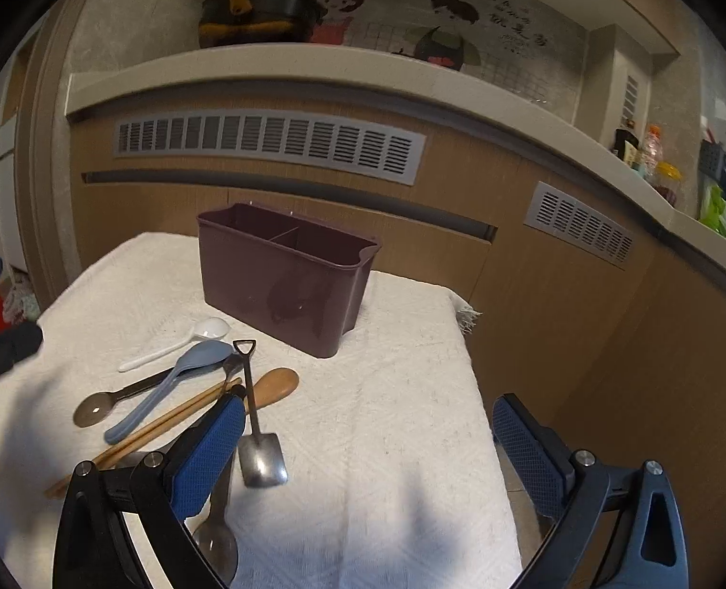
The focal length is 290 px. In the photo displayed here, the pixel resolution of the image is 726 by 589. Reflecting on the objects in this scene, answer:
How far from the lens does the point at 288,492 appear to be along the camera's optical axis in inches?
6.37

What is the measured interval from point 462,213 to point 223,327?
0.366 metres

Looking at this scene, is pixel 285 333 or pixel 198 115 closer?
pixel 285 333

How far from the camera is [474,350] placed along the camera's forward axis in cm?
55.0

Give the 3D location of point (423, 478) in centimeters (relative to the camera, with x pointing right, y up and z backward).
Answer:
(4.6, -14.0, -18.9)

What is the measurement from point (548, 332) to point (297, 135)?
589 millimetres

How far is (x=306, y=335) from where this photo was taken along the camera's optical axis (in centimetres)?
27.3

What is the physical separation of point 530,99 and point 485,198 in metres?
0.728

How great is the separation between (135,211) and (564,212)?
0.795m

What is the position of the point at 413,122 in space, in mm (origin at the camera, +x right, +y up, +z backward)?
(71, 246, -364)

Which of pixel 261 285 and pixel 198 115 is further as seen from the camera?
pixel 198 115

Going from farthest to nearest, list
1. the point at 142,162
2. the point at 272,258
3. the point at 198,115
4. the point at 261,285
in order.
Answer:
1. the point at 142,162
2. the point at 198,115
3. the point at 261,285
4. the point at 272,258

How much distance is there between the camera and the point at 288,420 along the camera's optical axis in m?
0.214

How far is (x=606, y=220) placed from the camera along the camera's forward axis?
391mm

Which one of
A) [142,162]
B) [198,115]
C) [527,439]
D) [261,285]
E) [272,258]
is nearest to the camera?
[527,439]

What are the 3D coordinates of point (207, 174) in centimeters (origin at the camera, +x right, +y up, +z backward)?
(-26.2, 20.5, -41.7)

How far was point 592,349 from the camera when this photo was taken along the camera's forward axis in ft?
1.749

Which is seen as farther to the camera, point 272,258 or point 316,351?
point 316,351

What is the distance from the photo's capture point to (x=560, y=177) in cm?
37.2

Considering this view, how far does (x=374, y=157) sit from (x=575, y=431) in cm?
77.1

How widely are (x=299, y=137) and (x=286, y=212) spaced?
152 millimetres

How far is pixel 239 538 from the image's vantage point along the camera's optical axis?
0.123 meters

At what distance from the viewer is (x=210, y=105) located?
35.1 centimetres
